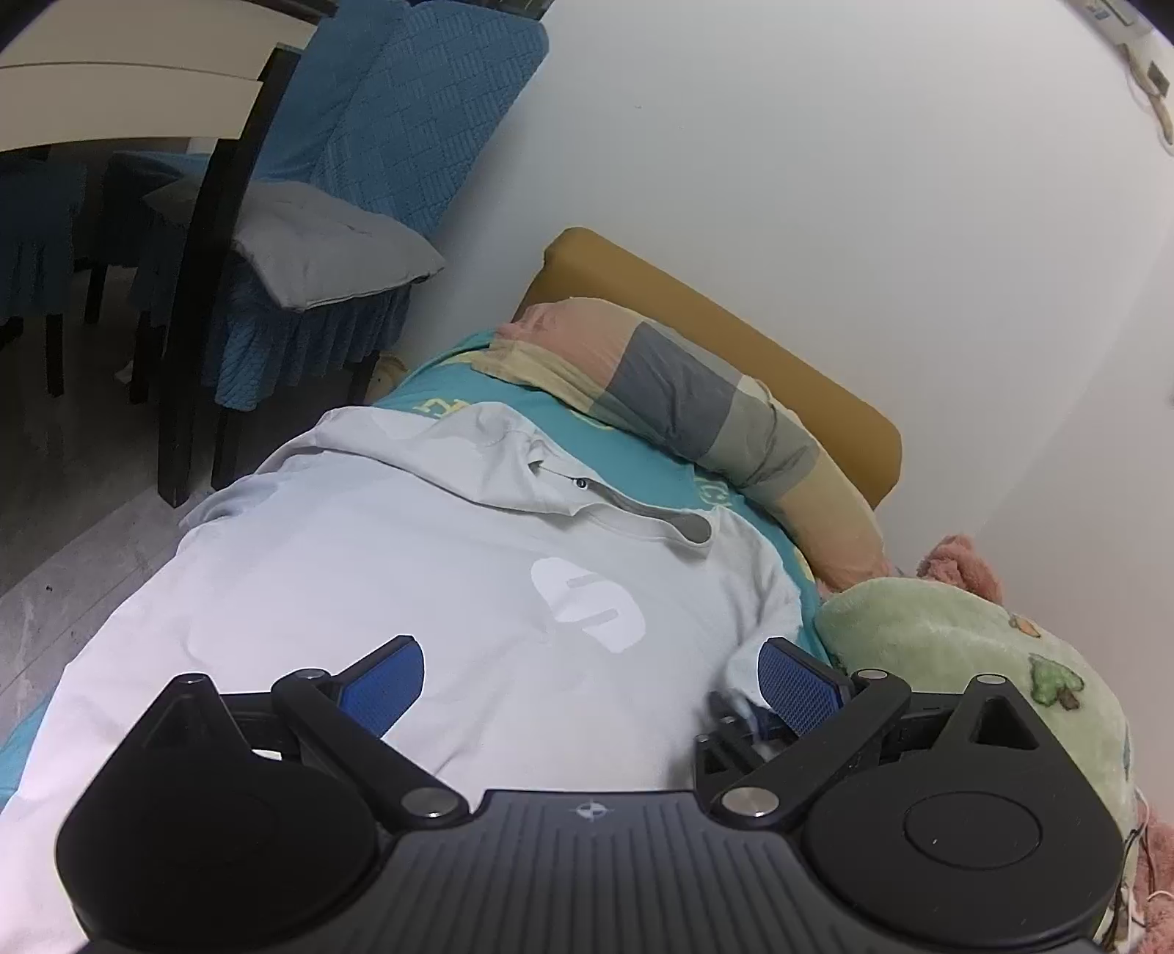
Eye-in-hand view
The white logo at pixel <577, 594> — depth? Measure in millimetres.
410 mm
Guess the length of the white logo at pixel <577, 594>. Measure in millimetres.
100 mm
